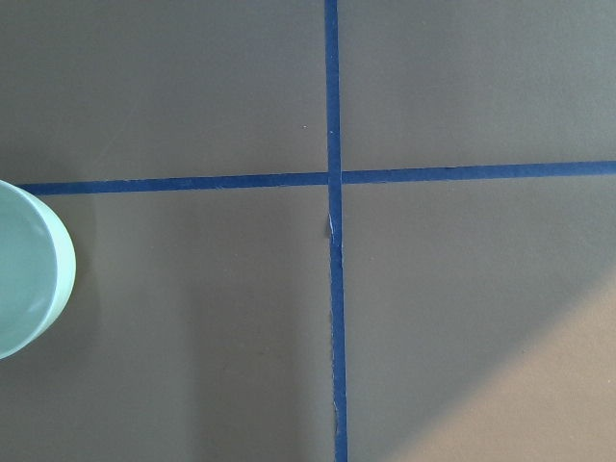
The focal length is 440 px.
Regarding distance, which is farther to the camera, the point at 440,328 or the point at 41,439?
the point at 41,439

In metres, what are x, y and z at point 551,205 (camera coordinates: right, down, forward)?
(0.185, -0.018, 0.338)

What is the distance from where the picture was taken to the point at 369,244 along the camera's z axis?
0.351m

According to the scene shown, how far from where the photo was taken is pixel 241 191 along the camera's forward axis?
1.176 feet

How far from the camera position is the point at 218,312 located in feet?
1.188

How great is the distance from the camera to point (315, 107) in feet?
1.154

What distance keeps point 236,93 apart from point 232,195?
0.082 metres

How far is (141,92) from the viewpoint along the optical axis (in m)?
0.364

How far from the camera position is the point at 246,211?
0.358 m

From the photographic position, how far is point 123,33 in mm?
364

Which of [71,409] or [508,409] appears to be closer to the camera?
[508,409]

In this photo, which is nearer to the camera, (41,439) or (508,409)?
(508,409)

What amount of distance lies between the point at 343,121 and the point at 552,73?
6.37 inches

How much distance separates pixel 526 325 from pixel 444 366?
70 millimetres

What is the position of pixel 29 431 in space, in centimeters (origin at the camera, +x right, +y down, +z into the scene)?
(-24.0, 17.3, 37.9)

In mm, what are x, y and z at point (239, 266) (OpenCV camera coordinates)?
(-57, 30, 360)

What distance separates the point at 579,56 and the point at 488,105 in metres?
0.076

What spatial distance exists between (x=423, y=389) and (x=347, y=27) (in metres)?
0.290

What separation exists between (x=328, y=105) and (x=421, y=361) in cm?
21.4

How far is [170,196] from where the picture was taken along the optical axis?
14.33 inches

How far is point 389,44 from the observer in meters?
0.346
